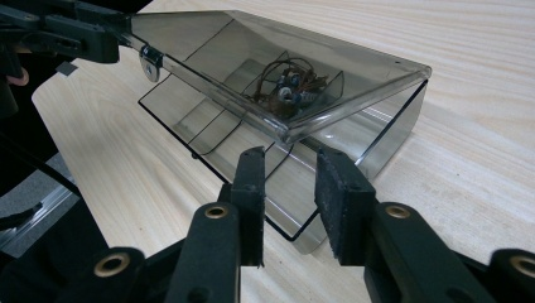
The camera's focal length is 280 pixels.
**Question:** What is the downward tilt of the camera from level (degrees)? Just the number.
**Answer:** 53

